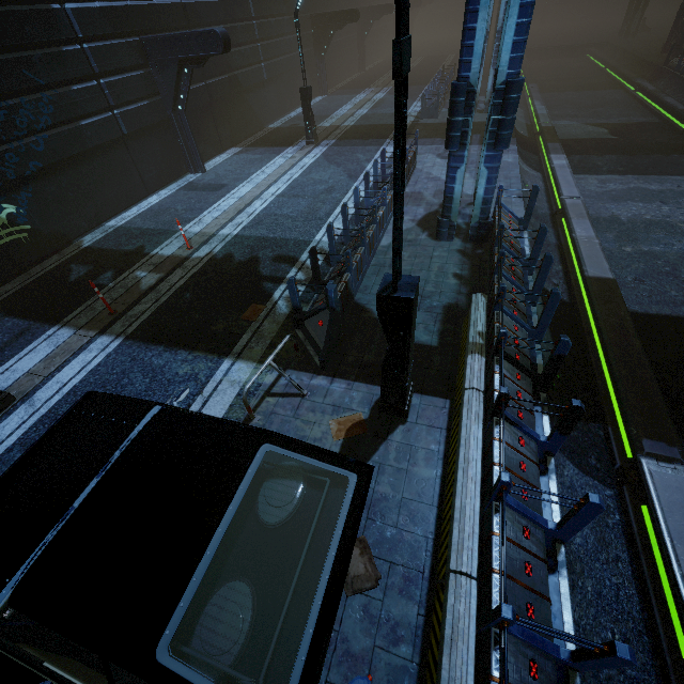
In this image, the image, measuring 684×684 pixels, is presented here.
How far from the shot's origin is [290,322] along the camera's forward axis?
7.88m

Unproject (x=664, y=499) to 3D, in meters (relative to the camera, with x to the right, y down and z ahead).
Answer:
(4.59, 2.25, 4.87)

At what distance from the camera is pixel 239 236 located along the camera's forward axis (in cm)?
1123

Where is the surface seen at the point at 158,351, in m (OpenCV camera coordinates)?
(-4.06, 0.20, 7.58)

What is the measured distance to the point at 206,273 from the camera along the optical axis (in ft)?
32.1

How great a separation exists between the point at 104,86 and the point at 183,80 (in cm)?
301

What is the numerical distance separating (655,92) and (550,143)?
1209 centimetres

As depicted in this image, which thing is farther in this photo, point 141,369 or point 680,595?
point 141,369

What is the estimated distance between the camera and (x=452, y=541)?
3.71 m

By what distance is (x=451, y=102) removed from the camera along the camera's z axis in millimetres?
7520

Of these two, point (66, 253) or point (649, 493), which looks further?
point (66, 253)

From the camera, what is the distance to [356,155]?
1620cm

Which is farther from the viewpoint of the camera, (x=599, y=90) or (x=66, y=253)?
(x=599, y=90)

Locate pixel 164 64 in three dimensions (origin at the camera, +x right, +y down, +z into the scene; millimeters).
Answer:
(-6996, -10903, 13445)

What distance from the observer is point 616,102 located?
2281cm

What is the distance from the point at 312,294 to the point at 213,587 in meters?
6.66

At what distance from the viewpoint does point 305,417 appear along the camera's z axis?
19.6 feet

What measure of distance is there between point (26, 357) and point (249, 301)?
5155 mm

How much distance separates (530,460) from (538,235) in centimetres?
522

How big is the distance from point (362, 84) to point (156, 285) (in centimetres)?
3058

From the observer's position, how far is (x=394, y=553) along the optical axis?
4.39 m

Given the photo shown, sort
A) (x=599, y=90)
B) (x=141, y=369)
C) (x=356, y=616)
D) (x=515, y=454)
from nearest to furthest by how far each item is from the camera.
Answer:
(x=356, y=616) → (x=515, y=454) → (x=141, y=369) → (x=599, y=90)

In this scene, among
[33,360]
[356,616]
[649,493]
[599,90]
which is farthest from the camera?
[599,90]
